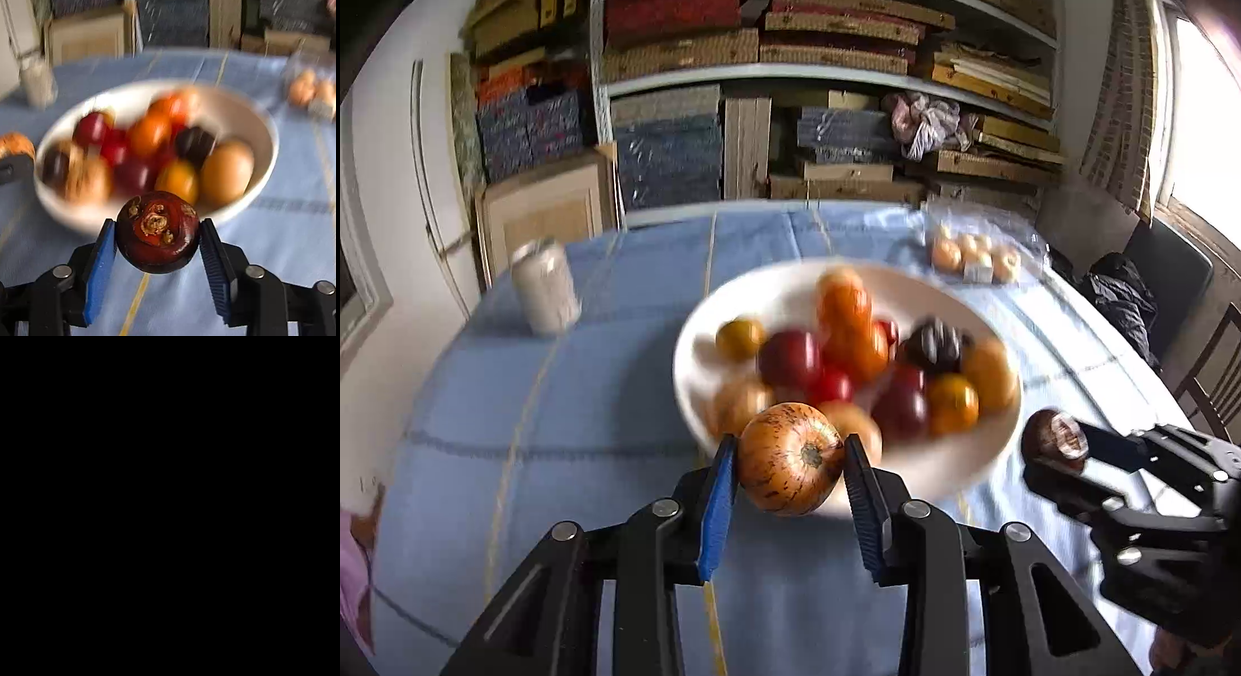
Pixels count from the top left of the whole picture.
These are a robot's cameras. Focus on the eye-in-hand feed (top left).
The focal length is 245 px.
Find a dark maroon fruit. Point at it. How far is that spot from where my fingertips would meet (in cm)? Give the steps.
Where the fingertips would meet: pixel (159, 232), depth ≈ 12.9 cm
Dark maroon fruit: pixel (156, 237), depth ≈ 10.7 cm
Forward = object depth − fingertip depth = 10.7 − 12.9 = -2.2 cm
Right of the fingertips ≈ -0.1 cm
Down from the fingertips ≈ -0.4 cm
Total distance = √(forward² + right² + down²) = √((-2.2)² + (-0.1)² + (-0.4)²) = 2.2 cm
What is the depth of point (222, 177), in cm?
17.5
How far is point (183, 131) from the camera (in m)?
0.219
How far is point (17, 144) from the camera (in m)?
0.159
